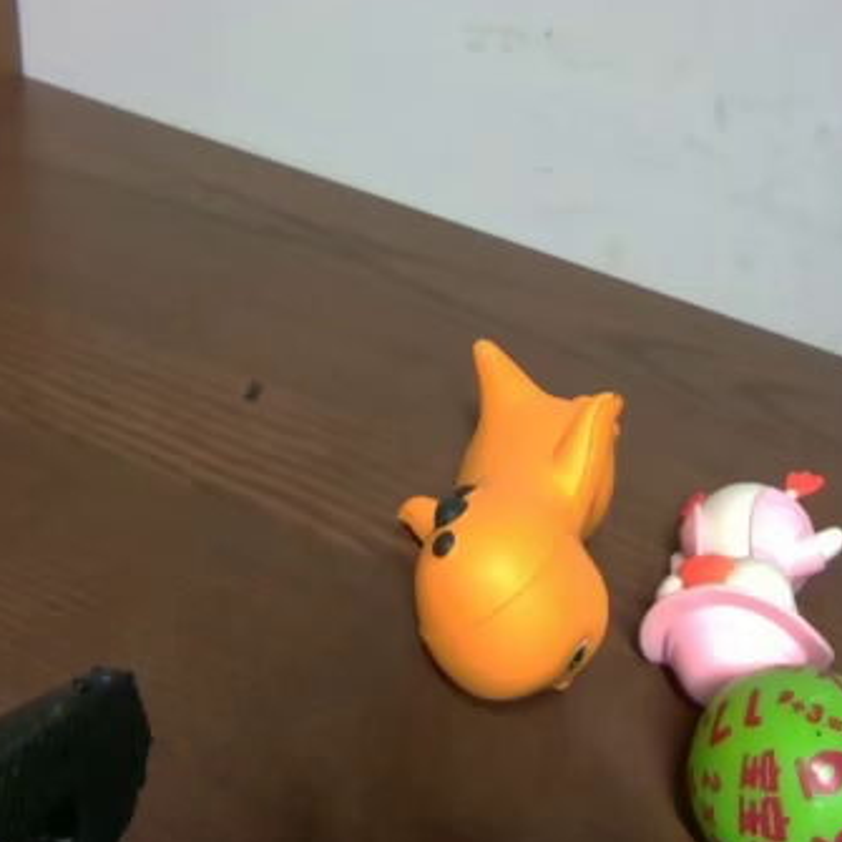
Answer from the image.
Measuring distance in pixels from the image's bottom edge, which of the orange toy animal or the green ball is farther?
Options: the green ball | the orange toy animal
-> the orange toy animal
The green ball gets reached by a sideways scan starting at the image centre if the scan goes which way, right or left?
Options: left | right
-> right
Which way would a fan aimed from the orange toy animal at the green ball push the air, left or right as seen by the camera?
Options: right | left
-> right
